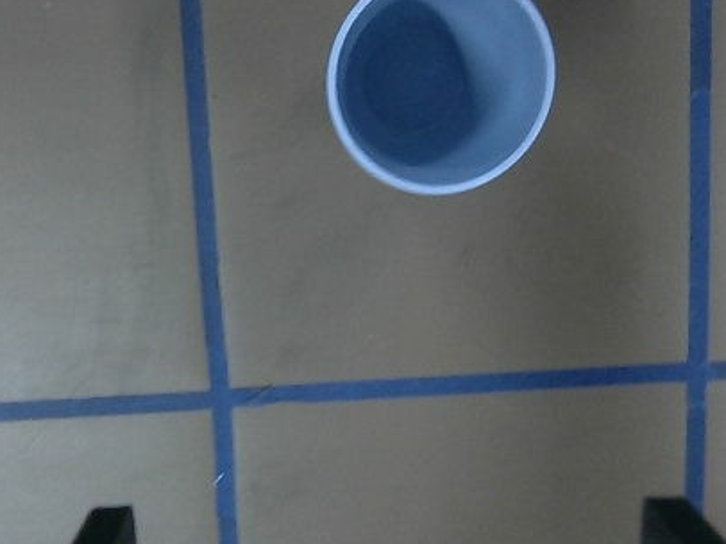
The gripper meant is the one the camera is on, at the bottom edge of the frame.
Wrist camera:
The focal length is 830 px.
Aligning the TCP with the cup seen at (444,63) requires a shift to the right.
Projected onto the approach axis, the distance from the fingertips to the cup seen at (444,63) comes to 244 millimetres.
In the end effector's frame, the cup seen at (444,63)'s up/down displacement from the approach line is 105 millimetres up.
